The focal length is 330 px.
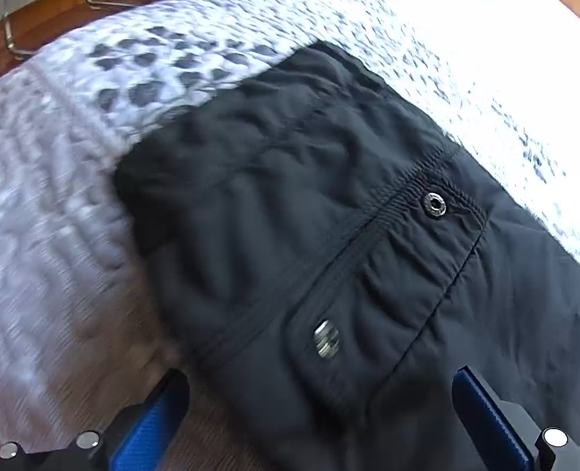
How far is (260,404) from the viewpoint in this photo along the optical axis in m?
0.10

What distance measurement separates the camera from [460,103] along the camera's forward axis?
1.137 feet

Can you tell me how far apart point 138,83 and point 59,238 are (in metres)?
0.14

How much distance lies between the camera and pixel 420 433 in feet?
0.34

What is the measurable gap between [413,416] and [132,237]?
0.16m

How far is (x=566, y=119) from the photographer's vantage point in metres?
0.58

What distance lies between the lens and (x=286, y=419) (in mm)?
102

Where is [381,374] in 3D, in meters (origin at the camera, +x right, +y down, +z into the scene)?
(0.034, 0.052, 0.113)

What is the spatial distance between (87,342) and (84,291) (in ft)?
0.08

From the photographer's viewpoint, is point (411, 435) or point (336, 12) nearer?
point (411, 435)

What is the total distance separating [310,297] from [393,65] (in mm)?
345

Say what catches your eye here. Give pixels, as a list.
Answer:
- grey-white quilt [26,243]

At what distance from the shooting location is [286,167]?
0.468ft

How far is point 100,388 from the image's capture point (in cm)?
11.9

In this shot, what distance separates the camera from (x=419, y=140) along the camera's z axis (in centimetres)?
17.0

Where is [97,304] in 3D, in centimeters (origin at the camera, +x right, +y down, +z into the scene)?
(-9.4, 3.0, 13.7)

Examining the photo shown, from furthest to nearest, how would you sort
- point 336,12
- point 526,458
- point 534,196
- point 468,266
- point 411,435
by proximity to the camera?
point 336,12, point 534,196, point 468,266, point 411,435, point 526,458

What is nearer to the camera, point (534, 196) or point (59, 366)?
point (59, 366)
